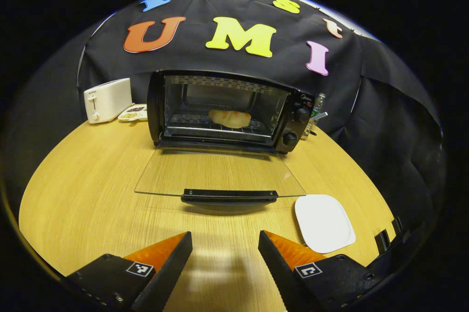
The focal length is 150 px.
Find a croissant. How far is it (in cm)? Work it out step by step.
Position in the image: (234, 119)
Edges: (210, 118), (250, 120)
Apparent span = sqrt((250 - 210)**2 + (120 - 118)**2) = 40 px
Actual span ~ 8.3 cm
Depth = focal length * actual span / apparent span = 150 * 8.3 / 40 = 31.1 cm
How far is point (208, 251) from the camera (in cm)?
14.8
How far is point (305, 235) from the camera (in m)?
0.172
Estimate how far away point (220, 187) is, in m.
0.229
